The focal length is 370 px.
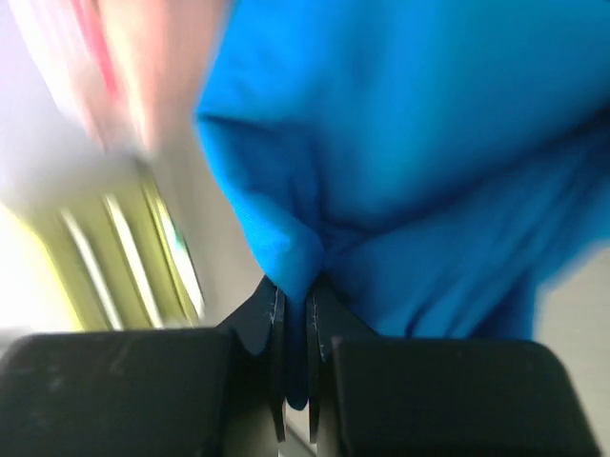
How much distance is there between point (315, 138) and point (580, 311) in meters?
0.150

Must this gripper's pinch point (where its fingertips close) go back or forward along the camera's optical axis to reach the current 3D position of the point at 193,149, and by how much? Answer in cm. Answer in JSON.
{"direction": "forward", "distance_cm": 29.5}

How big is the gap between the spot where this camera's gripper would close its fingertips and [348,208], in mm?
40

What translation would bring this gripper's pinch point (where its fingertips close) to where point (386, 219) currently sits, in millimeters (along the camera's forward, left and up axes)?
(19, -39, 22)

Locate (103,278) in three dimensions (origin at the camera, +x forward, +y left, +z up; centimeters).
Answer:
(58.8, 32.2, -8.0)

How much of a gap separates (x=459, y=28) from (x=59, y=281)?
602mm

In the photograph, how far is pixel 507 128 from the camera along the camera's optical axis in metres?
0.151

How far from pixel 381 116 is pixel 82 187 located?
672 millimetres

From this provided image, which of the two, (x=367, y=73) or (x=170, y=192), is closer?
(x=367, y=73)

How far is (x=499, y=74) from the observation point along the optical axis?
0.144 meters

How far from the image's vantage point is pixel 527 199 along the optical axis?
16.2cm

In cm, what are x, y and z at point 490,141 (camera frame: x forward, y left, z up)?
(15.5, -7.7, 3.6)

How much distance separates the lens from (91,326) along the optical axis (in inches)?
23.11

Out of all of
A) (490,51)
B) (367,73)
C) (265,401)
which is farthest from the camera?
(367,73)

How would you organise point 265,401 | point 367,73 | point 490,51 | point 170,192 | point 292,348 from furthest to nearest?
point 170,192
point 367,73
point 490,51
point 292,348
point 265,401

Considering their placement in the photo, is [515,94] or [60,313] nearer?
[515,94]

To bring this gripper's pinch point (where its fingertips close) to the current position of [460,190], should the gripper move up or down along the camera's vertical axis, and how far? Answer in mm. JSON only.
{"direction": "up", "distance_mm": 34}

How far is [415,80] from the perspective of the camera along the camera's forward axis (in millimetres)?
156

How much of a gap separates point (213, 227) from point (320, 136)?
0.340 meters

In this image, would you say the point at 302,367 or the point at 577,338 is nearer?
the point at 302,367

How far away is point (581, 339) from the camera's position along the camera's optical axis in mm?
180

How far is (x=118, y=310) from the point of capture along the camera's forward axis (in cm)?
62.1

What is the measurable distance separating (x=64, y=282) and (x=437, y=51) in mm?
589

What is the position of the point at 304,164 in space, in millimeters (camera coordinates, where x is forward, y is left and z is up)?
(174, 1, 30)

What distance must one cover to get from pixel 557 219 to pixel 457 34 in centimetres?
9.0

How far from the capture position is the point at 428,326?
0.550 feet

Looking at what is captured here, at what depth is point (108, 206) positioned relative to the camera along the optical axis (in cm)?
61.1
